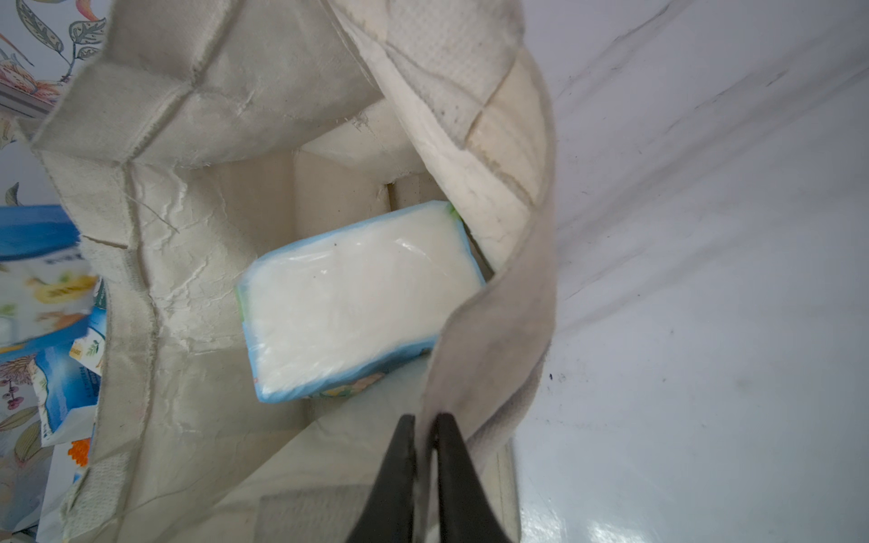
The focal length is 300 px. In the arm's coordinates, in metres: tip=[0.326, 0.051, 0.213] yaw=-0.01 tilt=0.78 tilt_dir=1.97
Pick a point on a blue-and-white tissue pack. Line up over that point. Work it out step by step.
Blue-and-white tissue pack: pixel (348, 300)
Spot straight below the gripper: (426, 433)
Offset right in the image ≈ -0.047 m
Offset up in the image ≈ 0.043 m
Image right, in the arm's axes = (cos(yaw), sin(yaw)) = (cos(-0.01), sin(-0.01)) = (1.000, -0.010)
Image up, in the arm's axes = (-sin(yaw), cos(yaw)) = (0.010, 1.000)
Move = offset right * image right + offset up * image up = -0.047 * (1.000, -0.010) + 0.043 * (0.010, 1.000) = (-0.047, 0.043) m
Goal = tip + move = (0.326, 0.051) + (-0.047, 0.043) = (0.279, 0.094) m
Distance to move = sqrt((-0.047)^2 + 0.043^2) = 0.064 m
Already lined up (within 0.02 m)? 0.064 >= 0.02, so no
